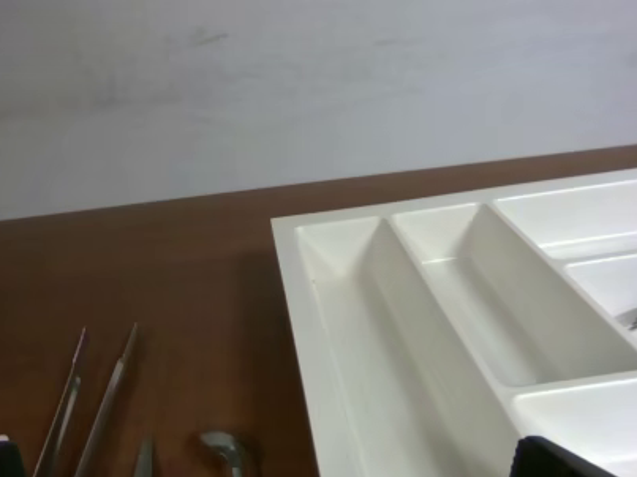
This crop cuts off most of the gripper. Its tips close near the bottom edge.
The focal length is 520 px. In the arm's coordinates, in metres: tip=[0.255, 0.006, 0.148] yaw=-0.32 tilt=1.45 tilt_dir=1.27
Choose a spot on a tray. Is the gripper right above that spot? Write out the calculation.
Tray: at (462, 291)
Going straight down, the gripper lands: below the picture
Offset right in the picture ≈ 0.132 m
Offset up in the picture ≈ 0.273 m
Picture right, in the arm's axes = (cos(yaw), sin(yaw)) = (cos(-0.32), sin(-0.32)) = (0.949, -0.315)
Picture up, in the arm's axes = (-sin(yaw), cos(yaw)) = (0.315, 0.949)
Move = offset right * picture right + offset up * picture up = 0.132 * (0.949, -0.315) + 0.273 * (0.315, 0.949) = (0.211, 0.217) m
Goal = tip + move = (0.255, 0.006) + (0.211, 0.217) = (0.466, 0.223) m
Length of the move = sqrt(0.211^2 + 0.217^2) = 0.303 m
Lined up (within 0.02 m)? 0.303 >= 0.02, so no
